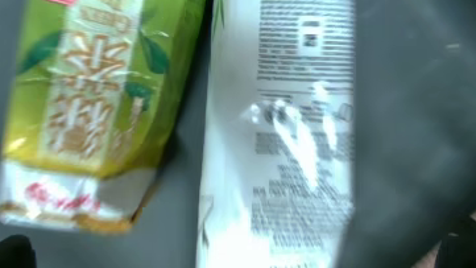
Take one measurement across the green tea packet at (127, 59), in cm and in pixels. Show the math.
Real size ≈ 6.2 cm
Opposite edges: (20, 39), (186, 71)
Size in pixels = √((186 - 20)² + (71 - 39)²) = 169 px
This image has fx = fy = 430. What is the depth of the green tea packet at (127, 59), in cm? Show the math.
Distance from the camera = focal length · real size / size in pixels = 430 · 6.2 / 169 = 15.8 cm
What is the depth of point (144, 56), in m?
0.158
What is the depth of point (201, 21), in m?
0.190
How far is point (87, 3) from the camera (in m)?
0.151
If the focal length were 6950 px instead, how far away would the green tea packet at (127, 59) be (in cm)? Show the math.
Distance from the camera = focal length · real size / size in pixels = 6950 · 6.2 / 169 = 255.0 cm
